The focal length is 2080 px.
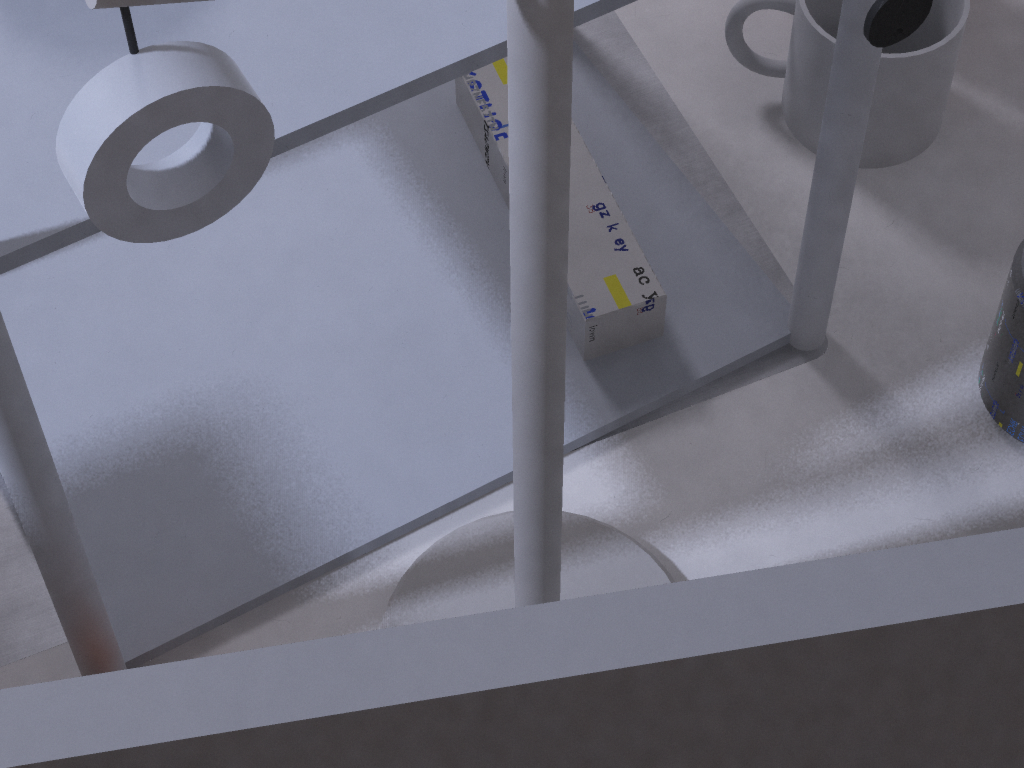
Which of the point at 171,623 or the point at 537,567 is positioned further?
the point at 171,623

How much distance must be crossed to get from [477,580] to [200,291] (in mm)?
232

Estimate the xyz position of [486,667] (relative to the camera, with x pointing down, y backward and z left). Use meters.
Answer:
(0.066, -0.484, 0.006)

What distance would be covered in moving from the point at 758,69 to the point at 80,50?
0.492 metres

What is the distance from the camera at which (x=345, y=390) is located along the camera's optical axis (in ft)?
3.490

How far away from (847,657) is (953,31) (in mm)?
663

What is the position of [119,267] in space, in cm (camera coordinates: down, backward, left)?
(-6.2, -111.0, 21.0)

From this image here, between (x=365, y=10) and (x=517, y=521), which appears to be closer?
(x=365, y=10)

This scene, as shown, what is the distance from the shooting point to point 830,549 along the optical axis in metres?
1.019

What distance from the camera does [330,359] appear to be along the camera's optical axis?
107.5cm

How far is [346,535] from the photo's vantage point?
101.5 centimetres

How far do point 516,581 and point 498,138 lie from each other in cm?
29.2

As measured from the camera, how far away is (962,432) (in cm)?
105.7

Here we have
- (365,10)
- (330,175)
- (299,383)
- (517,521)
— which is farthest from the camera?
(330,175)

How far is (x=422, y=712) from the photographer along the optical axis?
48.4cm

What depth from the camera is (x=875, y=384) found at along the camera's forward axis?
3.524 feet

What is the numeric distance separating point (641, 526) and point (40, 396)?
31.4cm

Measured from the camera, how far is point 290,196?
3.730 feet

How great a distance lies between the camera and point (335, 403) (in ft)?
3.475

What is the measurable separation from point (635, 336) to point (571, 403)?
0.050 m

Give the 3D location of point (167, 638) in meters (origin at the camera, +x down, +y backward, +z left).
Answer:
(0.120, -0.984, 0.163)

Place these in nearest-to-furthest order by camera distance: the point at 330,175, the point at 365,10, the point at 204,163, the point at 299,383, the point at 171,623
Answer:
the point at 204,163 → the point at 365,10 → the point at 171,623 → the point at 299,383 → the point at 330,175
